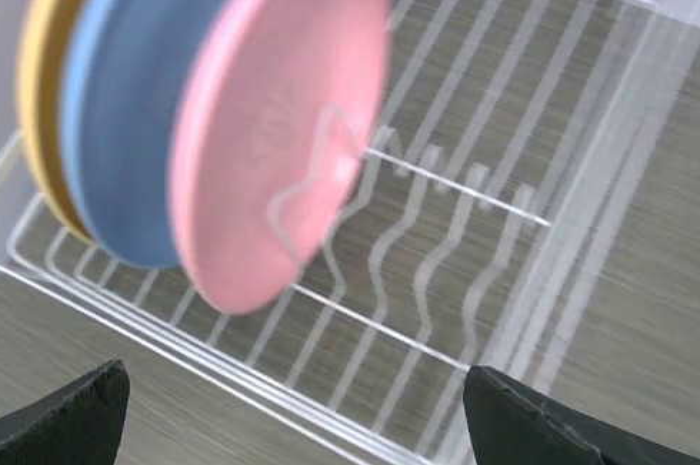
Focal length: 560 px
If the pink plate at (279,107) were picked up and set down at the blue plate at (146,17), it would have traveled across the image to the left.
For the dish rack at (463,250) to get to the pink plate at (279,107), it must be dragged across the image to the left.
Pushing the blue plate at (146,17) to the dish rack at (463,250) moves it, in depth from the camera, farther
